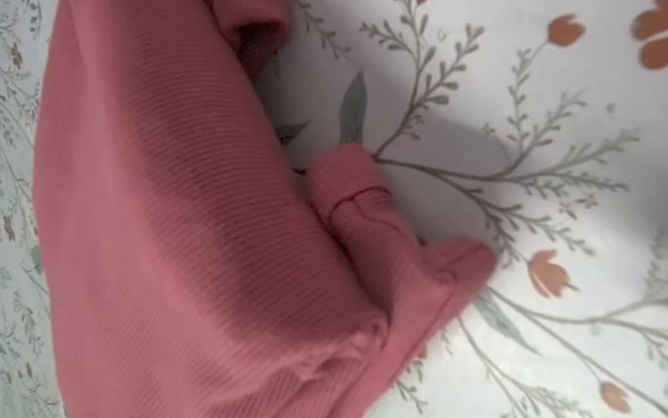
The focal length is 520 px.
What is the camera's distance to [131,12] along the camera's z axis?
6.09 inches

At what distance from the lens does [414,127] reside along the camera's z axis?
14.2 cm

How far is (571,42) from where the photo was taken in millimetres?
104

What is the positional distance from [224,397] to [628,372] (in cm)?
10.0

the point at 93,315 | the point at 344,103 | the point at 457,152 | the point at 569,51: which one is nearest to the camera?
the point at 569,51

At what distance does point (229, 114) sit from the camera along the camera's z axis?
0.149 metres

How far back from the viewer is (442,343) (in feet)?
0.496

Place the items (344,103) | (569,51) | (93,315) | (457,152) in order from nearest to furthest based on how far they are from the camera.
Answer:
1. (569,51)
2. (457,152)
3. (344,103)
4. (93,315)

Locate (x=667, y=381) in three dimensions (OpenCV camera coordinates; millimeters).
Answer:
(75, 37, 104)

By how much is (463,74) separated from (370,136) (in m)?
0.037

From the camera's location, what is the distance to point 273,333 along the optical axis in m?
0.128

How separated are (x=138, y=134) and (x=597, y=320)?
12.1 centimetres

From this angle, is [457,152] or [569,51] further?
[457,152]

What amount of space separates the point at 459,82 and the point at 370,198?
1.46 inches

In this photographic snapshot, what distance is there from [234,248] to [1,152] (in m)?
0.327

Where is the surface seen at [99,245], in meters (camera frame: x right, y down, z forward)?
(-0.066, 0.009, 0.176)

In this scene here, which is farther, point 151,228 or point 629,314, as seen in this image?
point 151,228

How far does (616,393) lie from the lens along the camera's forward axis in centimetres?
11.4

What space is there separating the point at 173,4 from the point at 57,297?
0.113 meters

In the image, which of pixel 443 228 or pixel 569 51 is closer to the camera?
pixel 569 51

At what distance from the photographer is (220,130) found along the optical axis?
0.146 meters

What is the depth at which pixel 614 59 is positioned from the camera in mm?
98

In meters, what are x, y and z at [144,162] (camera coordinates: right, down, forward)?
(-0.044, -0.011, 0.141)
